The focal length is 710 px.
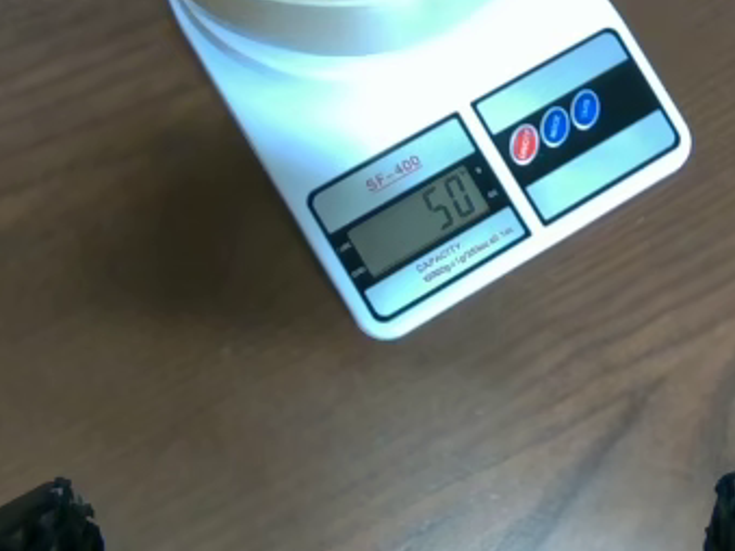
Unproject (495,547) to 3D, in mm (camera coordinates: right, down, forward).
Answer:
(48, 102, 260)

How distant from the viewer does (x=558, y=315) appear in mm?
278

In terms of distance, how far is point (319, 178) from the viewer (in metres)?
0.266

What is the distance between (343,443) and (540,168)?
0.429 ft

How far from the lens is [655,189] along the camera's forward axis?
289mm

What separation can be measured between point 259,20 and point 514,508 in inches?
7.61

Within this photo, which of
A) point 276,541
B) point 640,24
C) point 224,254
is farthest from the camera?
point 640,24

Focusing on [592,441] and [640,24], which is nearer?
[592,441]

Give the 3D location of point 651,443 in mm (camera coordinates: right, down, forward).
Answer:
(111, 66, 267)

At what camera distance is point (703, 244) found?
0.930 ft

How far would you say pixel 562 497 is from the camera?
264mm

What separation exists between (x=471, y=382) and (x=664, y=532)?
0.305 ft

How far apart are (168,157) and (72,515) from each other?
0.701 feet

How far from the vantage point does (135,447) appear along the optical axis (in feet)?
0.879

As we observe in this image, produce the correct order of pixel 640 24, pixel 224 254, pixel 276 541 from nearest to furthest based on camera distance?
pixel 276 541
pixel 224 254
pixel 640 24

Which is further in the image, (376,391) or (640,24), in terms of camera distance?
(640,24)

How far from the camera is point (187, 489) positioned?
26.5 cm

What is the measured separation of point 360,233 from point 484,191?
0.050 meters

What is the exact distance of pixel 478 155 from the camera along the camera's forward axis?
27.1 cm

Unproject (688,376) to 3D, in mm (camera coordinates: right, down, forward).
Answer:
(128, 40, 273)

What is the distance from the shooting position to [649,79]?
277mm

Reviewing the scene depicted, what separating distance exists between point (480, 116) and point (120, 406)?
17.7cm

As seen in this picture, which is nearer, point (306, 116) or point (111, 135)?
point (306, 116)
